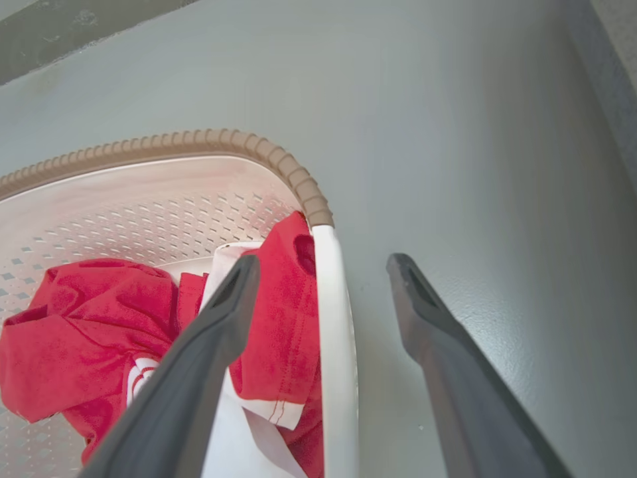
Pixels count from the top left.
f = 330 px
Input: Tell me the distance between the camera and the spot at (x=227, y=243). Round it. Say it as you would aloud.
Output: Twenty-three centimetres
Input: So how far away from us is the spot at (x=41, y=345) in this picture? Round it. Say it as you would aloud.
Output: Twenty centimetres
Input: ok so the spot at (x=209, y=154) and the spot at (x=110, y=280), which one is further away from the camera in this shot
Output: The spot at (x=110, y=280)
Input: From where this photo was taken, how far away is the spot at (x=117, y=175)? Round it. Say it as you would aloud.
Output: Eighteen centimetres
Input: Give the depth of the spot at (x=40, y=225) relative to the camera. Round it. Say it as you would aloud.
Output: Twenty-one centimetres
